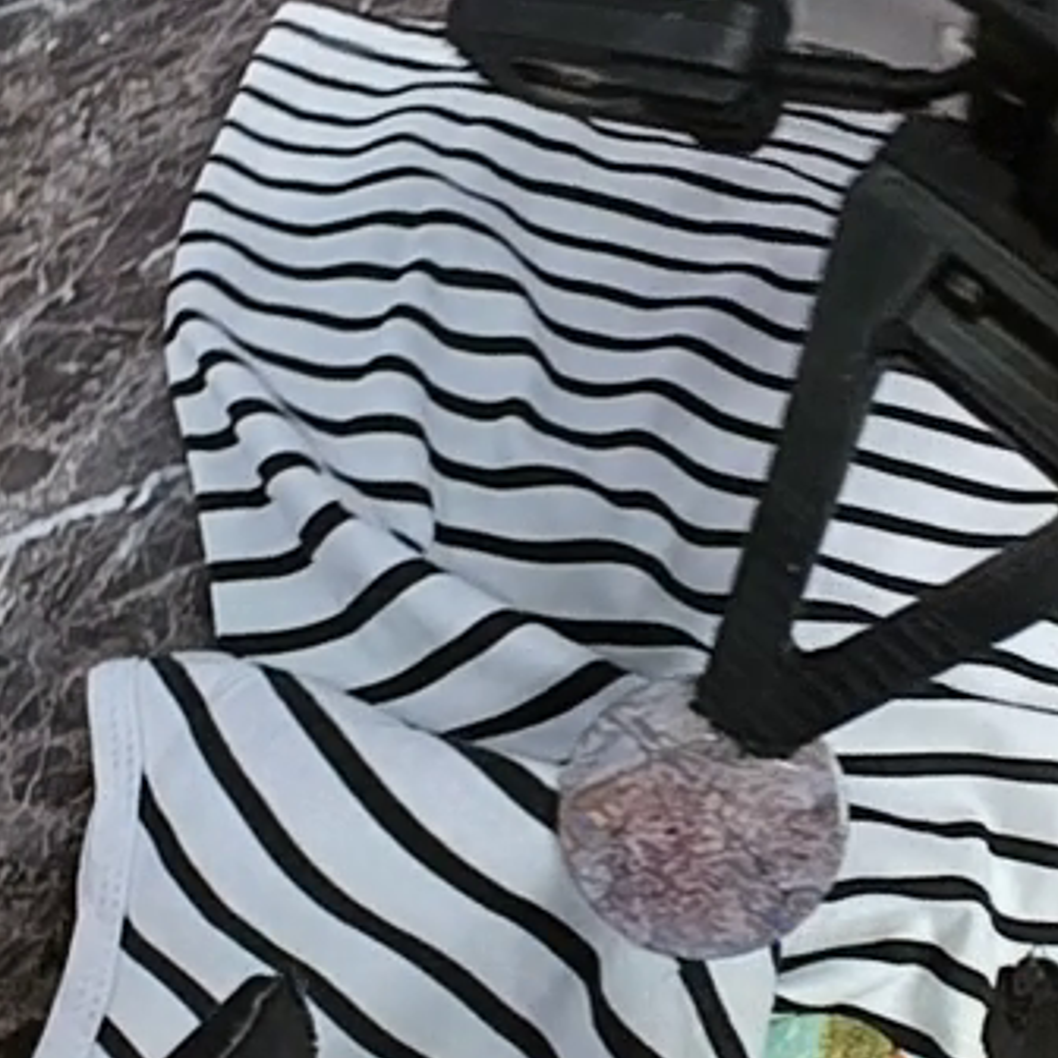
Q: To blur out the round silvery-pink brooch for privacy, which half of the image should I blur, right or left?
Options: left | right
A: right
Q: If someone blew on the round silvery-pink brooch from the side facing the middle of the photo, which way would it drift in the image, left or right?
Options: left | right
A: right
